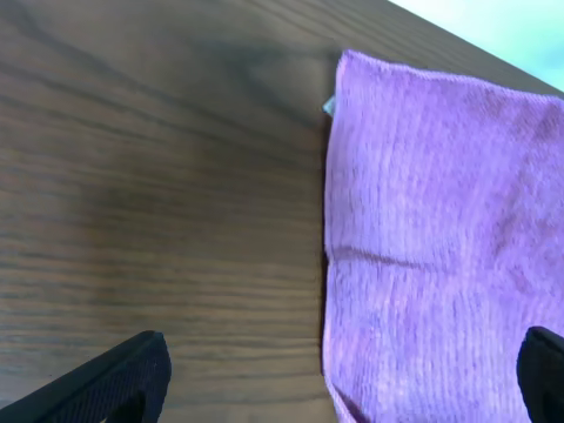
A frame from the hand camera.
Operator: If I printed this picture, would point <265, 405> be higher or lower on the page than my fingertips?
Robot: lower
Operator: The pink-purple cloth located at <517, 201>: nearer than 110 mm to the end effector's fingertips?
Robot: no
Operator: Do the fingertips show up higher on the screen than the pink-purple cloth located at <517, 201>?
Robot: no
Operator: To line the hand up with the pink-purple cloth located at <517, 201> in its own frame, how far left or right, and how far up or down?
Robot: 142 mm to the right; 52 mm down
